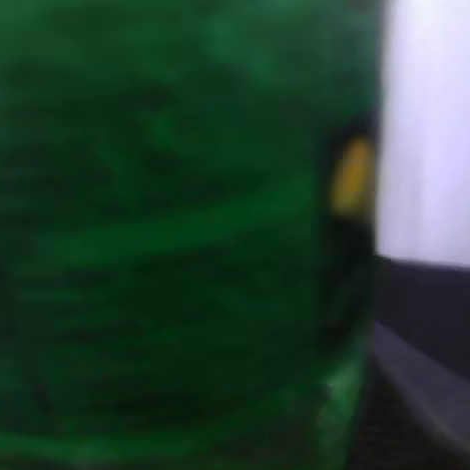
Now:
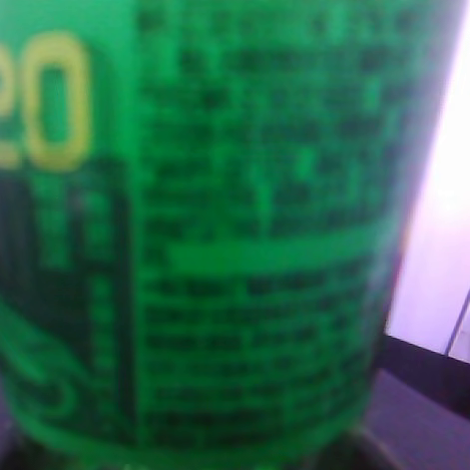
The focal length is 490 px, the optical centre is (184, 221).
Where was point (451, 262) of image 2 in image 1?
out of view
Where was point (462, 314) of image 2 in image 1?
out of view
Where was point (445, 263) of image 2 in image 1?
[465, 68]
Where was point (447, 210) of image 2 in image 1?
out of view
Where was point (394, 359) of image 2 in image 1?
[399, 305]
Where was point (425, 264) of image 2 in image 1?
[421, 85]
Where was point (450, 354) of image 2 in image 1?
out of view
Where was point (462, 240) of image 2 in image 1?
out of view
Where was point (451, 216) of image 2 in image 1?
out of view
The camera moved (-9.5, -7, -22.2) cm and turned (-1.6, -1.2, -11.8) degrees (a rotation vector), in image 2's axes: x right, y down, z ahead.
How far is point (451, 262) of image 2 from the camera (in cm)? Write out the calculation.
Match in image 1: out of view, so can't triangulate
Estimated depth ≈ 38.9 cm
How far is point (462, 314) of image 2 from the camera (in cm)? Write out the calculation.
Match in image 1: out of view, so can't triangulate
Estimated depth ≈ 39.9 cm
